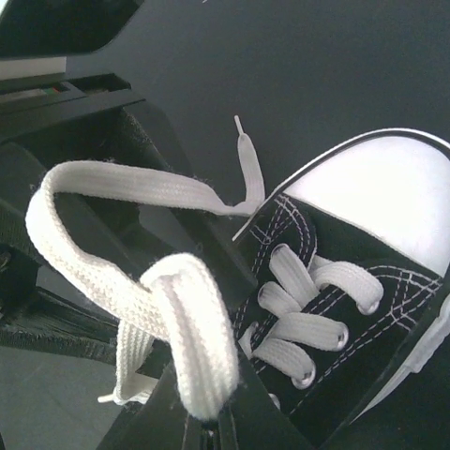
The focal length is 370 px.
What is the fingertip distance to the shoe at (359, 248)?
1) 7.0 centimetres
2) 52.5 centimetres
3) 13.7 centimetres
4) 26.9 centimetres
1
